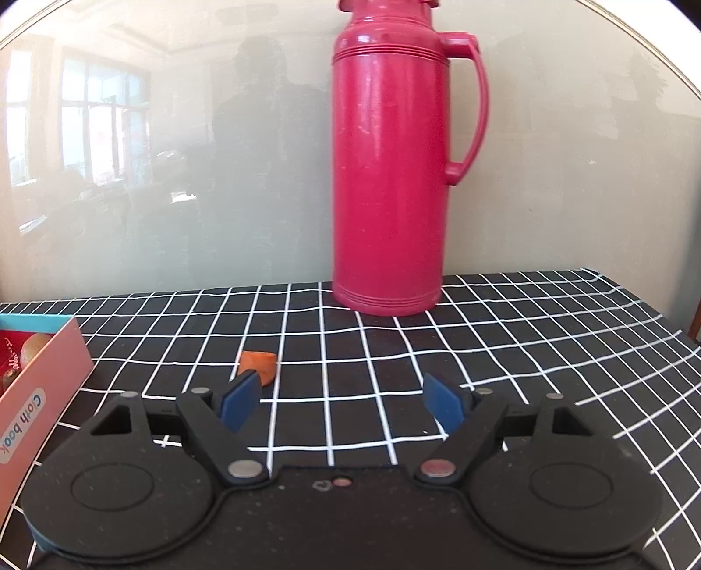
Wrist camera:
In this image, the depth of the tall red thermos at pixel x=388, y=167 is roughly 300 mm.
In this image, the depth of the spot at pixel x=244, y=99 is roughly 354 mm.
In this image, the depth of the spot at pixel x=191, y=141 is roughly 368 mm.
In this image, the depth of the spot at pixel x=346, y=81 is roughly 278 mm.
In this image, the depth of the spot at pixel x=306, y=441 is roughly 203 mm.
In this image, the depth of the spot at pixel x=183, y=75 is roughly 325 mm.
